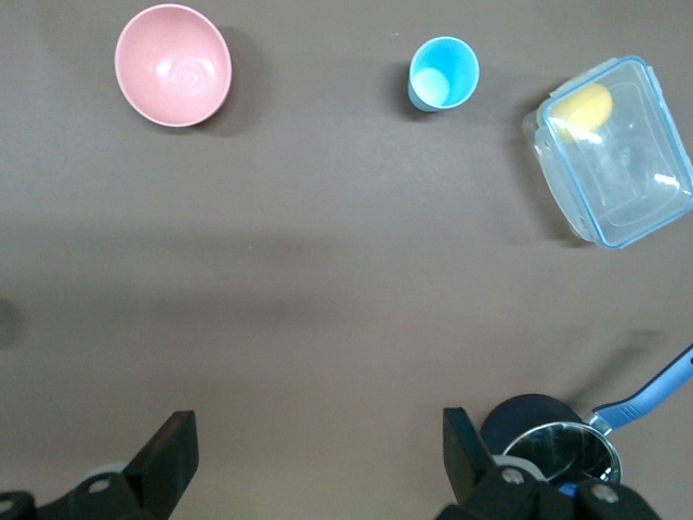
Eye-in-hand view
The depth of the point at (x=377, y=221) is 571 mm.
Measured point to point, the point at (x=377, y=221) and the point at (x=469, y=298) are 171 mm apart.
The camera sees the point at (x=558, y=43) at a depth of 533 mm.
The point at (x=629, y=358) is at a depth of 611 mm.
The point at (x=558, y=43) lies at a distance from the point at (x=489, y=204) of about 219 mm.
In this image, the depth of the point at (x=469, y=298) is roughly 592 mm.
